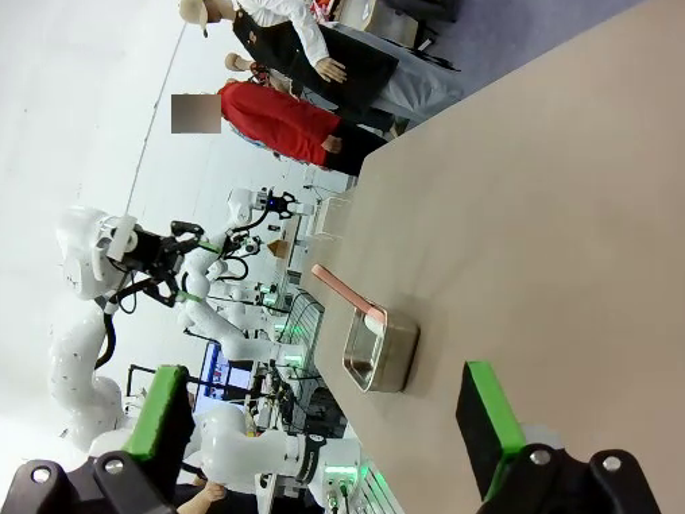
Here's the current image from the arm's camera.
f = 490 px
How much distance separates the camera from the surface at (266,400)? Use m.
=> The surface at (266,400) sits about 2.831 metres away.
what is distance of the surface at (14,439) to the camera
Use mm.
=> I'd estimate 3444 millimetres.
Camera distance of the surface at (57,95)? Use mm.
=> Estimated at 3954 millimetres.
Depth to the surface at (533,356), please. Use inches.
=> The camera is 17.0 inches from the surface at (533,356).
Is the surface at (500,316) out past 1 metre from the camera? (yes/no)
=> no
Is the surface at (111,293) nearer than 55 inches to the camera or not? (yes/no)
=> yes
